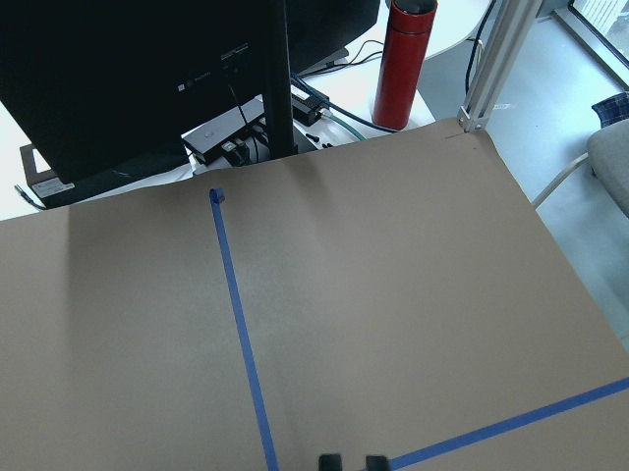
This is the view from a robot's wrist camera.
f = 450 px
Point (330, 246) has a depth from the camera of 55.7 centimeters.
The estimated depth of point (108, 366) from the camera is 48.1 centimeters.
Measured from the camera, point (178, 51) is 51.3 centimeters away.
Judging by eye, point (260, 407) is 46.0 centimeters from the camera.
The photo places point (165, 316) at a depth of 51.0 centimeters.
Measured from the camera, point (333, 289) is 52.8 centimeters away.
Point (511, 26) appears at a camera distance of 51.3 centimeters.
